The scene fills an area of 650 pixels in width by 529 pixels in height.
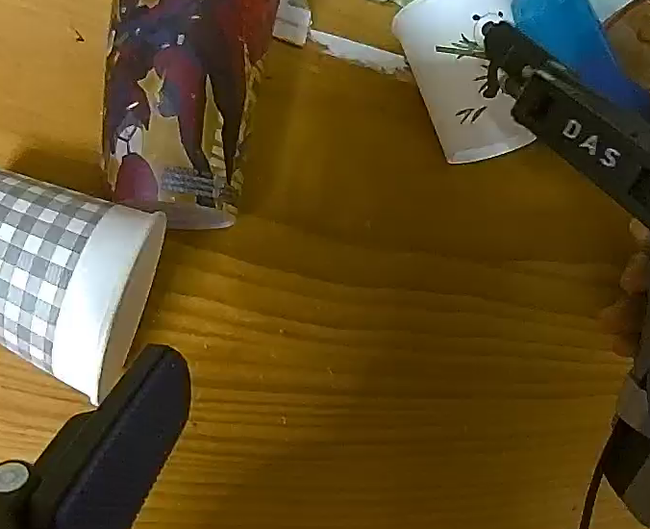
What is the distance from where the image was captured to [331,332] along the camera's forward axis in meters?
0.27

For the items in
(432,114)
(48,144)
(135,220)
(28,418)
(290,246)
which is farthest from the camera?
(432,114)

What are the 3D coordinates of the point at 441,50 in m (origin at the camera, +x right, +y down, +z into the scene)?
(0.060, -0.111, 0.290)

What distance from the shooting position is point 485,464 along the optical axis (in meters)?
0.28

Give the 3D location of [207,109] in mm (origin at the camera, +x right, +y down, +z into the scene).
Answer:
(-44, -55, 207)

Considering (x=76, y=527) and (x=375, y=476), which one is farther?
(x=375, y=476)

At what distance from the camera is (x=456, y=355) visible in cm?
29.5

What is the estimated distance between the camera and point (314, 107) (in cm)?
30.2

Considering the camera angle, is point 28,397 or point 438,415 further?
point 438,415

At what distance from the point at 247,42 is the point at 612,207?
28.5 cm

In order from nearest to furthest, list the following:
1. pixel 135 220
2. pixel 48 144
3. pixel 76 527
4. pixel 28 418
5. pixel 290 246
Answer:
1. pixel 76 527
2. pixel 135 220
3. pixel 28 418
4. pixel 48 144
5. pixel 290 246

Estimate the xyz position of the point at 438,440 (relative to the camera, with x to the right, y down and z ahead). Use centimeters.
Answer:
(5.3, 8.7, 27.8)

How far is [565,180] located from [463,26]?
13.9 centimetres

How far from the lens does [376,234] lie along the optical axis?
297 mm

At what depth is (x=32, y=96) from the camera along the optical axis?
0.24 m

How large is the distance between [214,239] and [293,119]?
0.255ft

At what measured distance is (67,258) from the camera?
171mm

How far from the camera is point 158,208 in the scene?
0.685ft

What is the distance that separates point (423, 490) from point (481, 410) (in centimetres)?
5.3

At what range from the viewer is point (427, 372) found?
28.5 centimetres

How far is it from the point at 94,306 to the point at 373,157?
0.600ft

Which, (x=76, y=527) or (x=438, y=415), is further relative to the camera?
(x=438, y=415)

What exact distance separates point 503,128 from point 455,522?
202 mm
